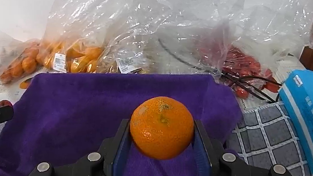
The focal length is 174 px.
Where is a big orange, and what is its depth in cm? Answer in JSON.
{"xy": [161, 127], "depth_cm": 9.5}
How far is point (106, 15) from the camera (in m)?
0.299
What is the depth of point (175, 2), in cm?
21.4
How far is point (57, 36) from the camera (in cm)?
31.8
